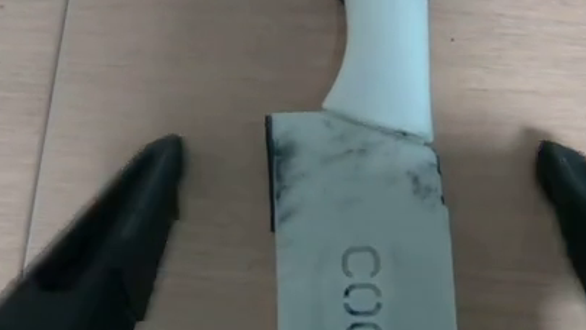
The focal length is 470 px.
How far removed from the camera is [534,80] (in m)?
0.140

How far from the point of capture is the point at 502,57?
5.59 inches

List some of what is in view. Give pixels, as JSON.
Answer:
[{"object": "blade", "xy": [365, 285]}]

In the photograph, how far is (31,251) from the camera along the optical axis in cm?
14.2

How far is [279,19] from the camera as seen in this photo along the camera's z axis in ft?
0.468

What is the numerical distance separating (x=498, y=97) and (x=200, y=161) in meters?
0.091

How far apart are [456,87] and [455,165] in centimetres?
2.5

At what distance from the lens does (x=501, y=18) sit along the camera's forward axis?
0.472 ft

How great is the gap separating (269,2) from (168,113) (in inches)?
1.78

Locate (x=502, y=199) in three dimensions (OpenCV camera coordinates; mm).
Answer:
(61, 10, 133)

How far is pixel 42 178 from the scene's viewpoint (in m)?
0.146

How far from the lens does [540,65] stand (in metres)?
0.141

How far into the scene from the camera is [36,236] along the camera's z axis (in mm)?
143

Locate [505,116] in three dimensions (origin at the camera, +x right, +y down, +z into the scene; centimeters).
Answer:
(6.4, -1.5, 13.9)

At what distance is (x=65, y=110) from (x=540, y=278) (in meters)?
0.147
